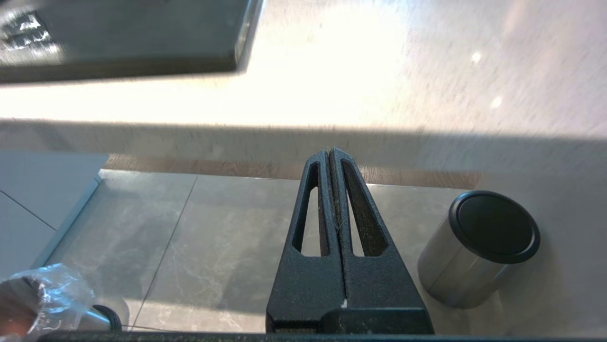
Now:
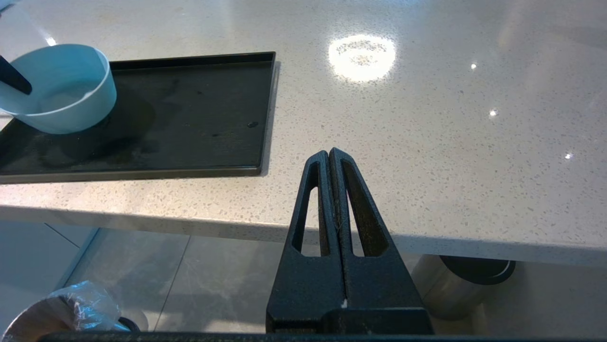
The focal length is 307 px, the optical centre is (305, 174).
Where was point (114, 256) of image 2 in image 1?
[96, 241]
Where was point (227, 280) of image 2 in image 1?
[217, 266]
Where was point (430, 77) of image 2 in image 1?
out of view
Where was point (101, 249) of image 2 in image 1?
[82, 233]
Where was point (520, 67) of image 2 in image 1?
out of view
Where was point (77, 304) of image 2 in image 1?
[42, 286]
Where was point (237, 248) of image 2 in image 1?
[229, 232]
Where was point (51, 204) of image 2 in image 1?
out of view
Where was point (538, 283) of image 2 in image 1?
[567, 262]
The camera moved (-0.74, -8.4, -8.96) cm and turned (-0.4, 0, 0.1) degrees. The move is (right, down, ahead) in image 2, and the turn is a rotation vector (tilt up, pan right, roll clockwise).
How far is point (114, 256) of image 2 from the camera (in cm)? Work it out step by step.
In image 1: (96, 241)
Lens distortion: small
With the camera's turn undone = (96, 241) rotated by (0.4, 0, -0.1) degrees = (96, 239)
Disparity in x = 96 - 114 = -18 px
Pixels from centre = 96 - 305 = -209 px
Depth = (focal length * move right - pixels from centre * move ahead) / disparity = (307 * (-0.74) - (-209) * (-8.96)) / (-18) = (-227.18 - 1872.64) / (-18) = -2099.82 / (-18) = 116.7 cm
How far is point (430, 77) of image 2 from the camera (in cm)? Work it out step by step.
In image 1: out of view, so can't triangulate
Depth ~ 43.0 cm
